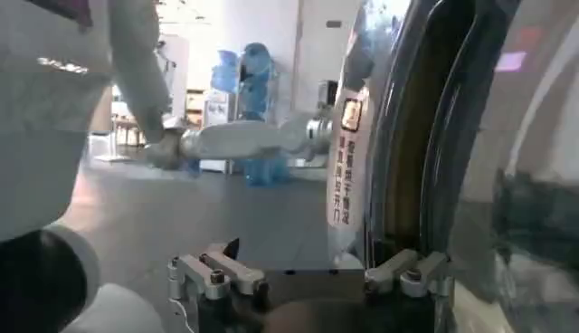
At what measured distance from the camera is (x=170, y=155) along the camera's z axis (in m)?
0.71

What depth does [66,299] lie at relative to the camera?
12.42 inches

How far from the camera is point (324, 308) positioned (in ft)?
0.42

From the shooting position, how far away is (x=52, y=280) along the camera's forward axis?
0.30 meters

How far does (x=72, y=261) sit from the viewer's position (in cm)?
32.0

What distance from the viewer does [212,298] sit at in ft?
0.41
